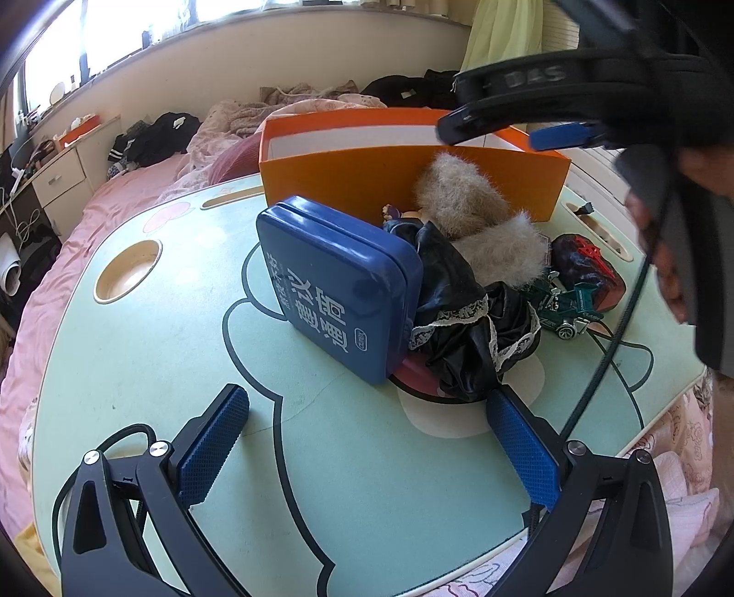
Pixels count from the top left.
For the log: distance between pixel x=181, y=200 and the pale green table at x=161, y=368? About 220 millimeters apart.
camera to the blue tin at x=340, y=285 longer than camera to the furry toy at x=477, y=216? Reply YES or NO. NO
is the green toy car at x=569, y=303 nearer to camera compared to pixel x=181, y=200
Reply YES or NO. YES
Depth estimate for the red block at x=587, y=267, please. Somewhere near 136 millimeters.
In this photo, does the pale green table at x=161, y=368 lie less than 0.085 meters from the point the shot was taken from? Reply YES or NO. NO
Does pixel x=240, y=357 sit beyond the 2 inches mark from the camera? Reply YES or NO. YES
